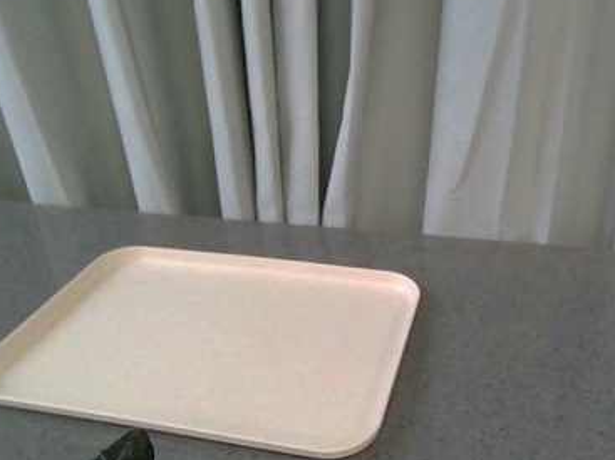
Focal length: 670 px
**What's the distance to the spot at pixel (262, 315) from the camera position? Tell me briefly.**
Roughly 57.4 centimeters.

**Work out how far the spot at pixel (262, 315) is from the spot at pixel (578, 223). Tell me briefly.**
32.8 centimeters

**Is the spot at pixel (240, 174) out past 140 centimeters from the camera?**
Nope

**Give the depth of the spot at pixel (578, 223) relative to the camera. Answer in a sentence.**
Its depth is about 64.8 centimeters.

